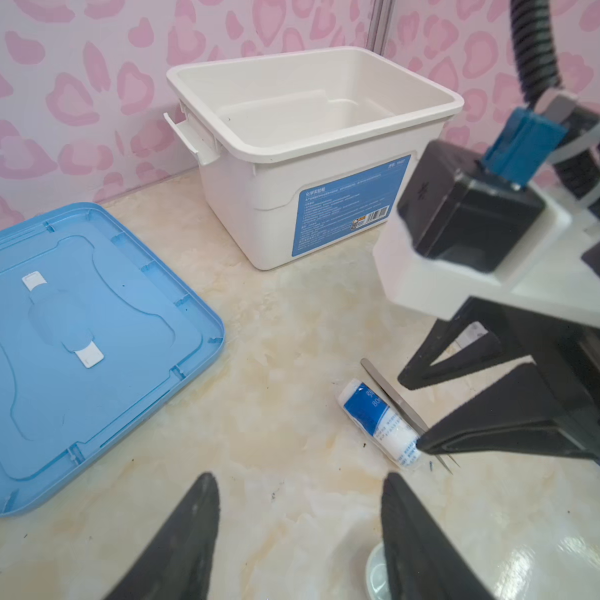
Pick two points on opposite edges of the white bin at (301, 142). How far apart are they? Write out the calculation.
Physical size ~ 26.7 cm
Edges: (291, 53), (363, 229)
Size in pixels = sqrt((363 - 291)**2 + (229 - 53)**2) = 190 px
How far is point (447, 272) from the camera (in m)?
0.107
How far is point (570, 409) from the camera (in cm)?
12.1
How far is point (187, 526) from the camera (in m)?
0.073
